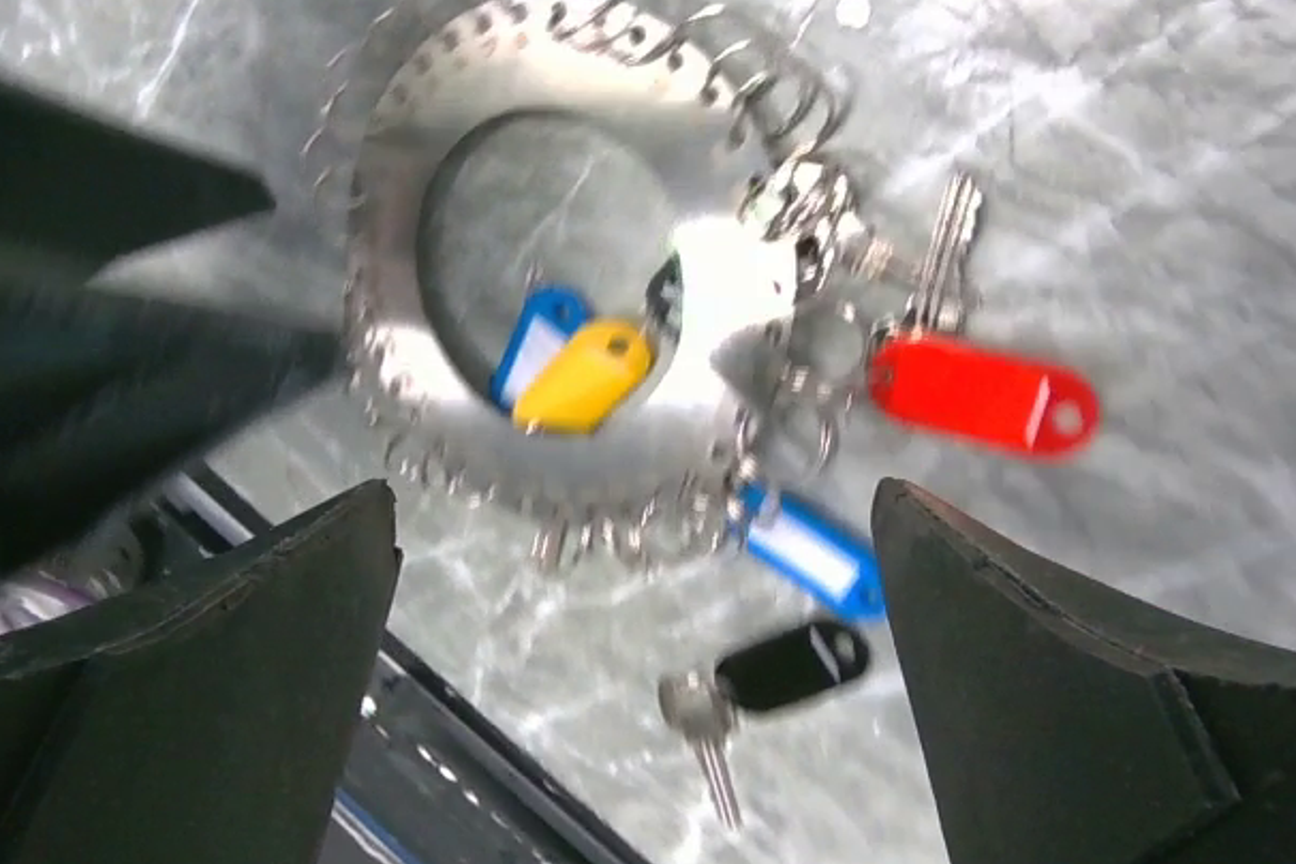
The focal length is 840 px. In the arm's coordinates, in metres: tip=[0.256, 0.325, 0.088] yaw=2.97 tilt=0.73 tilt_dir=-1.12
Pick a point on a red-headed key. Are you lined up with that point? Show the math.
Red-headed key: pixel (1019, 405)
Where the gripper would land if it went straight down: (777, 393)
Error right in the picture ~ 0.056 m
Error up in the picture ~ 0.007 m
Picture right, in the arm's axes = (cos(yaw), sin(yaw)) = (cos(2.97), sin(2.97)) = (-0.985, 0.171)
Picture up, in the arm's axes = (-sin(yaw), cos(yaw)) = (-0.171, -0.985)
Move = error right * picture right + error up * picture up = 0.056 * (-0.985, 0.171) + 0.007 * (-0.171, -0.985) = (-0.056, 0.003) m
Goal = tip + move = (0.256, 0.325) + (-0.056, 0.003) = (0.200, 0.328) m
Length of the move = sqrt((-0.056)**2 + 0.003**2) = 0.056 m
Lined up (within 0.02 m)? 0.056 >= 0.02, so no
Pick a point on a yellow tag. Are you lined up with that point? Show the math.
Yellow tag: pixel (606, 358)
Where the gripper would land if it went straight down: (777, 393)
Error right in the picture ~ -0.045 m
Error up in the picture ~ 0.005 m
Picture right, in the arm's axes = (cos(yaw), sin(yaw)) = (cos(2.97), sin(2.97)) = (-0.985, 0.171)
Picture up, in the arm's axes = (-sin(yaw), cos(yaw)) = (-0.171, -0.985)
Move = error right * picture right + error up * picture up = -0.045 * (-0.985, 0.171) + 0.005 * (-0.171, -0.985) = (0.043, -0.013) m
Goal = tip + move = (0.256, 0.325) + (0.043, -0.013) = (0.299, 0.312) m
Length of the move = sqrt(0.043**2 + (-0.013)**2) = 0.045 m
Lined up (within 0.02 m)? 0.045 >= 0.02, so no
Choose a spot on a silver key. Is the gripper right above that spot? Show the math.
Silver key: pixel (696, 708)
Where the gripper would land if it went straight down: (777, 393)
Error right in the picture ~ -0.022 m
Error up in the picture ~ -0.103 m
Picture right, in the arm's axes = (cos(yaw), sin(yaw)) = (cos(2.97), sin(2.97)) = (-0.985, 0.171)
Picture up, in the arm's axes = (-sin(yaw), cos(yaw)) = (-0.171, -0.985)
Move = error right * picture right + error up * picture up = -0.022 * (-0.985, 0.171) + (-0.103) * (-0.171, -0.985) = (0.039, 0.098) m
Goal = tip + move = (0.256, 0.325) + (0.039, 0.098) = (0.295, 0.423) m
Length of the move = sqrt(0.039**2 + 0.098**2) = 0.105 m
Lined up (within 0.02 m)? 0.105 >= 0.02, so no
